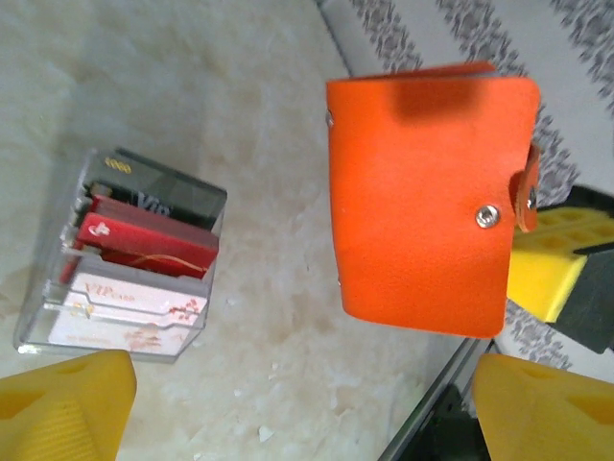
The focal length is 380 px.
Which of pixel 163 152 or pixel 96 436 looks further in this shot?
pixel 163 152

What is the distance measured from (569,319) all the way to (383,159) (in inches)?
4.24

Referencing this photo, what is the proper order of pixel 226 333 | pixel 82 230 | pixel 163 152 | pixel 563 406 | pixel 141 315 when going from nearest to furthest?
pixel 563 406
pixel 82 230
pixel 141 315
pixel 226 333
pixel 163 152

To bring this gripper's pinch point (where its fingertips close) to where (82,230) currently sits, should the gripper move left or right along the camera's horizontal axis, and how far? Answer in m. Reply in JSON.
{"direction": "left", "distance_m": 0.132}

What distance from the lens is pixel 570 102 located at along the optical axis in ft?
1.88

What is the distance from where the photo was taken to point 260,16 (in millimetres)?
566

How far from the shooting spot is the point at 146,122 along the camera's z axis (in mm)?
353

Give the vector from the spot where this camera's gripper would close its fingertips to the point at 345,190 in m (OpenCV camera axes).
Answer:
(0.018, -0.052, 0.065)

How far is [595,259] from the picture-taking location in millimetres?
151

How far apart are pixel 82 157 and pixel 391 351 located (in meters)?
0.41

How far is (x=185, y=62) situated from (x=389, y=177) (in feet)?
1.17

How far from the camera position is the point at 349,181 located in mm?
157

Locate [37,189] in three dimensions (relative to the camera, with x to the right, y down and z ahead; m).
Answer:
(-0.189, -0.032, 0.268)

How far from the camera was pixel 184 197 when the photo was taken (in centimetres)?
27.3

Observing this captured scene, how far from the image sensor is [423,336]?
1.810 ft

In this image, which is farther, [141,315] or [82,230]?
[141,315]

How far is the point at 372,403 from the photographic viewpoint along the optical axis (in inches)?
16.76

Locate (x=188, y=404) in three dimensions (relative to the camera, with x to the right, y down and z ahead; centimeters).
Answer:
(-8.6, 13.0, 28.6)

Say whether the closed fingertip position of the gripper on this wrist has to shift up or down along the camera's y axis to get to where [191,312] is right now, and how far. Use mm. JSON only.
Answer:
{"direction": "down", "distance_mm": 22}

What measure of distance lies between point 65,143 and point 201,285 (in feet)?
0.52

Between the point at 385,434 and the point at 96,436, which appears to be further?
the point at 385,434

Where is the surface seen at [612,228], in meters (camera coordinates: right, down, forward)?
(0.140, -0.003, 0.167)

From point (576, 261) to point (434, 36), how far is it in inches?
25.67

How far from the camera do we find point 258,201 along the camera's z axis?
0.42m

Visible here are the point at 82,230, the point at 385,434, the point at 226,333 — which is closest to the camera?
the point at 82,230

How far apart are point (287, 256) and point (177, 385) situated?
17.9cm

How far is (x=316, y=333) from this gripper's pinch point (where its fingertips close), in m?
0.32
